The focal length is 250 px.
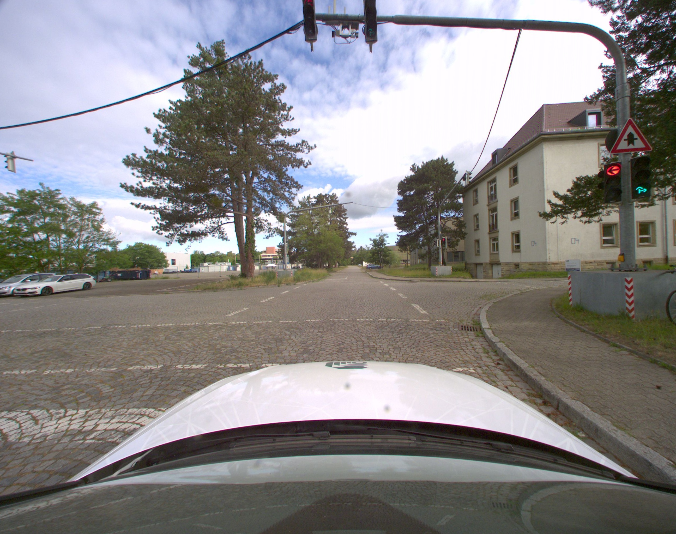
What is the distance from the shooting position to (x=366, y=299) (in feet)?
33.0

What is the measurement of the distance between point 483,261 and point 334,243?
99.8 ft

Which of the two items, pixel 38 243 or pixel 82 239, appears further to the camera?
pixel 82 239

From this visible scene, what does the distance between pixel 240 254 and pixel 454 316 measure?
21.2m

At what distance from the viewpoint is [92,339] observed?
5.91 meters

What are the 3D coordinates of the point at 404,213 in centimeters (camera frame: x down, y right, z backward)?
(-796, 962, -3960)

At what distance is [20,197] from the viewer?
25586 millimetres

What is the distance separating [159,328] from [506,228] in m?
32.1

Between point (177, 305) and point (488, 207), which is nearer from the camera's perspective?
point (177, 305)

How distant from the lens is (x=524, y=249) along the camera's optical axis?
25346 mm

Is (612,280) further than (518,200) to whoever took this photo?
No

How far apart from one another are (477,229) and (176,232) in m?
35.8

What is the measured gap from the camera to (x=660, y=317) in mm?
4589

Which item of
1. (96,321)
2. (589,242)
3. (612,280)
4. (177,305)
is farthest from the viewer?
(589,242)

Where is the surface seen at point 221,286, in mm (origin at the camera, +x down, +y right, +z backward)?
(1469, -8668, -18074)

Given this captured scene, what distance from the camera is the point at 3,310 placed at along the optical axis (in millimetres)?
11565

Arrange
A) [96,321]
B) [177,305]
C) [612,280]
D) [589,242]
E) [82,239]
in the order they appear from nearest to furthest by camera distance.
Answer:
[612,280], [96,321], [177,305], [589,242], [82,239]

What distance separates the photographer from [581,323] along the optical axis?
5.11 metres

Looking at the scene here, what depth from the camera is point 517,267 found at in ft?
87.7

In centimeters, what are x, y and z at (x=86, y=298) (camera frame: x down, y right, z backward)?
(198, -1542, -1522)

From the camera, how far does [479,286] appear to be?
14.0m

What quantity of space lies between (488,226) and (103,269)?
158ft

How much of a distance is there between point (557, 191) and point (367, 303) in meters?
9.84
